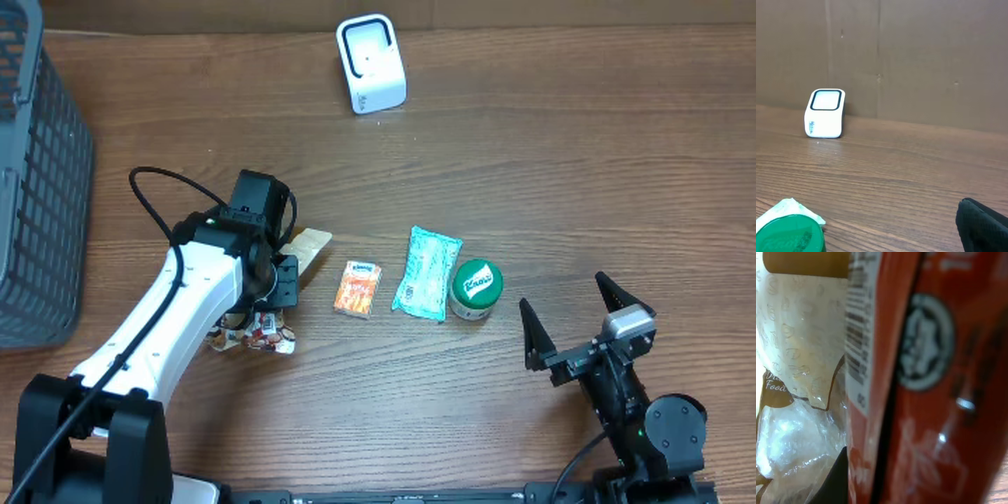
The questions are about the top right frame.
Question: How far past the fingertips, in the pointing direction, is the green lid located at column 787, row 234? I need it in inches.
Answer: 3.0 in.

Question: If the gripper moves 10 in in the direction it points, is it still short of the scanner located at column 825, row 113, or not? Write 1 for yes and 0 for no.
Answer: 1

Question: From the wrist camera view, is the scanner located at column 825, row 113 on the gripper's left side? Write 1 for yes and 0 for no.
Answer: 1

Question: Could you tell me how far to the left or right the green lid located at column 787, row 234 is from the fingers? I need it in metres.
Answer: 0.058 m to the left.

